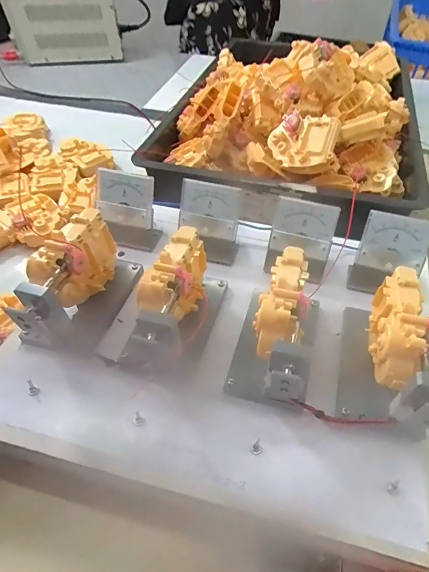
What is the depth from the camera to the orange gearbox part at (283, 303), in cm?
28.7
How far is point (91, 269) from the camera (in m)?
0.317
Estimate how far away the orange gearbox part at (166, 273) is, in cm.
32.0
